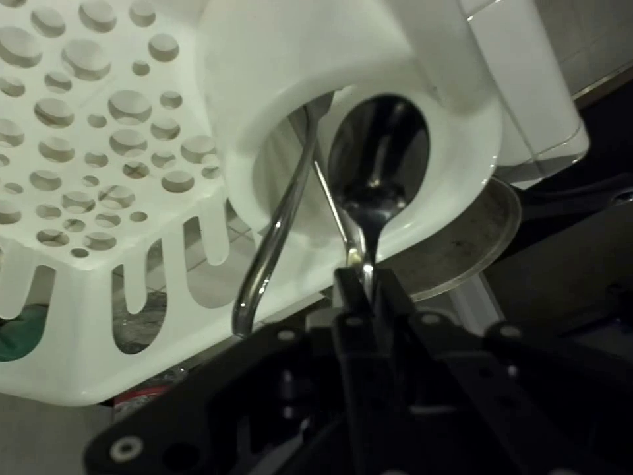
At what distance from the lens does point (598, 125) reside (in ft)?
5.051

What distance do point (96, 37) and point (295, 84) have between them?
0.133m

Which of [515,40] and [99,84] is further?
[515,40]

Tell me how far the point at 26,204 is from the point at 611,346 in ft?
8.984

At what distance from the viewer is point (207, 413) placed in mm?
91

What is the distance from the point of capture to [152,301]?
0.384m

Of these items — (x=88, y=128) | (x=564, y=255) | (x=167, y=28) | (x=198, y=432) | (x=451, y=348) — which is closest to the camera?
(x=198, y=432)

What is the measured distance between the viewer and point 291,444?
118mm

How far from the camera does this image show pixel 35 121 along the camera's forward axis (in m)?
0.278

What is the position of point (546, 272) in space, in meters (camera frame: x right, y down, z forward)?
(0.962, 0.146, 2.103)

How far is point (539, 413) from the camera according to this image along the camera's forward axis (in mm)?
89

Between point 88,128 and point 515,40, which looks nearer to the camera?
point 88,128

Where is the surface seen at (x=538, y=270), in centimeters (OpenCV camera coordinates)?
(91.6, 13.6, 207.8)

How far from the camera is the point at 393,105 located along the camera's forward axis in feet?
0.514

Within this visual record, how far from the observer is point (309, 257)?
10.98 inches

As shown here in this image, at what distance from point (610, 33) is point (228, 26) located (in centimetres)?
143.9

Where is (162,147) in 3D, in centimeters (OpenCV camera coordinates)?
(-10.2, -5.9, 31.3)

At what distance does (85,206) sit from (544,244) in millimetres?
1921

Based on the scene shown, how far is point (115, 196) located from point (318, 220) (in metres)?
0.164

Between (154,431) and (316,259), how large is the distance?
0.637 ft

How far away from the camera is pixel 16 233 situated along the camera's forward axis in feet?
1.123

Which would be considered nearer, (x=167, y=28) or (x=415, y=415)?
(x=415, y=415)

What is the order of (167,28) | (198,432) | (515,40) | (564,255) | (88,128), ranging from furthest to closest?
(564,255) > (515,40) > (88,128) > (167,28) > (198,432)
